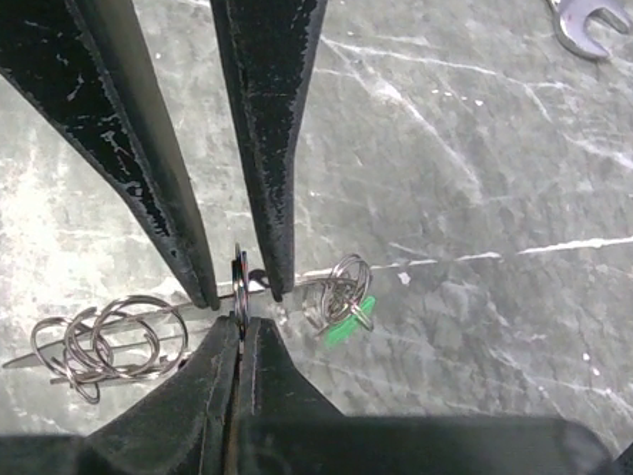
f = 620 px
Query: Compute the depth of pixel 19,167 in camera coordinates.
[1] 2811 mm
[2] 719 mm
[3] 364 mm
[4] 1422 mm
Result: [3]
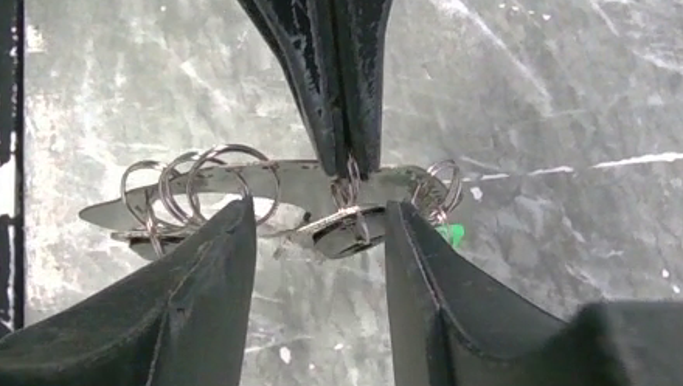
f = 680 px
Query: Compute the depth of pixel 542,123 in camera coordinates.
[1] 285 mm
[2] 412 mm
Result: [2]
